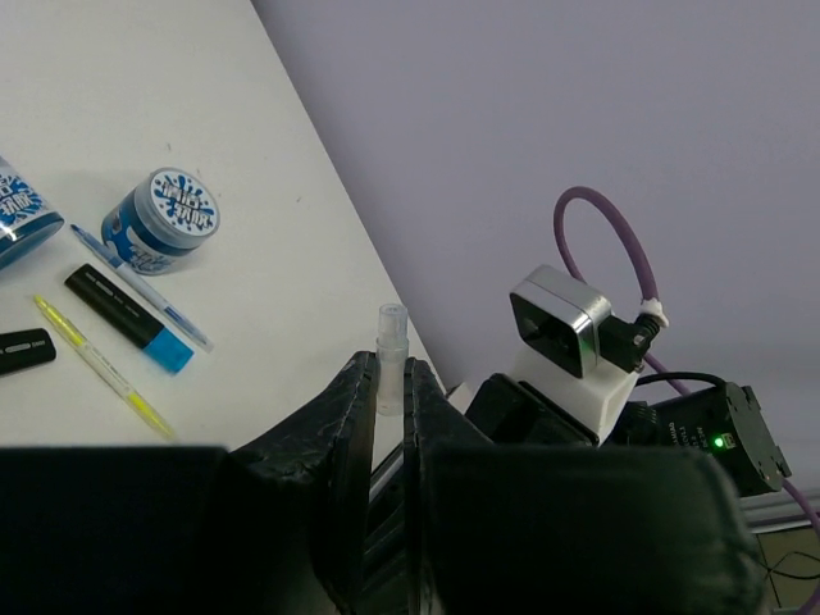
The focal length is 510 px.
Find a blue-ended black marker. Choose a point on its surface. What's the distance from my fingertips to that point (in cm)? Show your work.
Where the fingertips would meet: at (389, 368), depth ≈ 14.9 cm
Blue-ended black marker: at (128, 318), depth ≈ 38.0 cm
Ahead = object depth - fingertip depth = 38.0 - 14.9 = 23.1 cm
Right of the fingertips ≈ -20.8 cm
Down from the fingertips ≈ -1.2 cm
Total distance = sqrt(ahead^2 + right^2 + down^2) = sqrt(23.1^2 + (-20.8)^2 + (-1.2)^2) = 31.1 cm
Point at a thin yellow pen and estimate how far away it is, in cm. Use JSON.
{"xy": [103, 368], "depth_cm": 35.7}
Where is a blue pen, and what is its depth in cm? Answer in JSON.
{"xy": [141, 288], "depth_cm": 40.8}
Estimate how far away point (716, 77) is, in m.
0.574
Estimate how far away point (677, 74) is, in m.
0.589
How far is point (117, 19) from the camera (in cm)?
51.4
